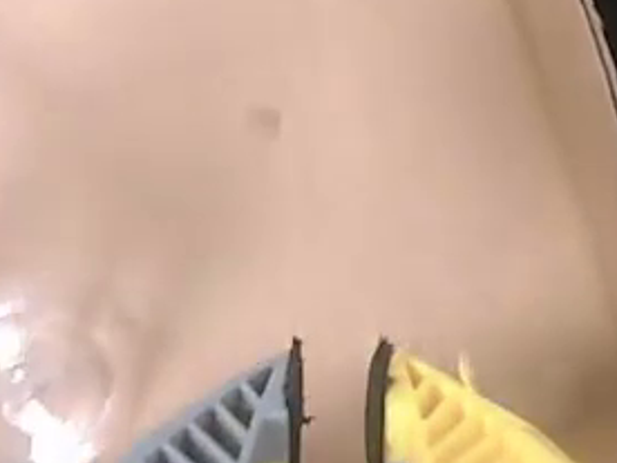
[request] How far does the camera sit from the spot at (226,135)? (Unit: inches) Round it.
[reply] Depth: 7 inches.
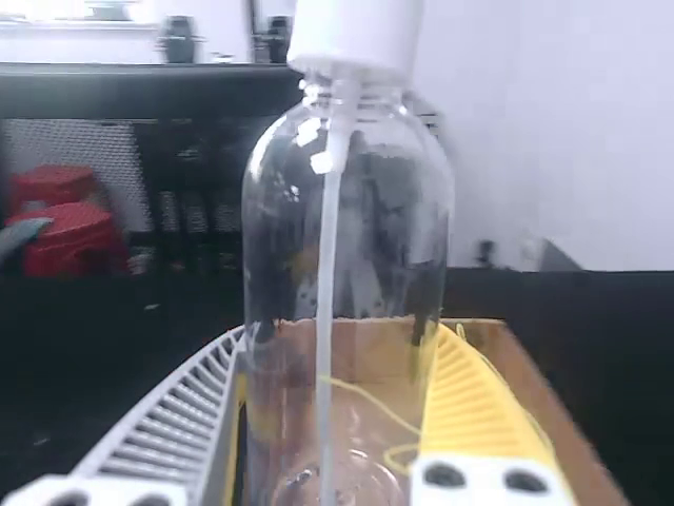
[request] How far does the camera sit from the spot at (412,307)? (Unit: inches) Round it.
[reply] Depth: 4 inches.
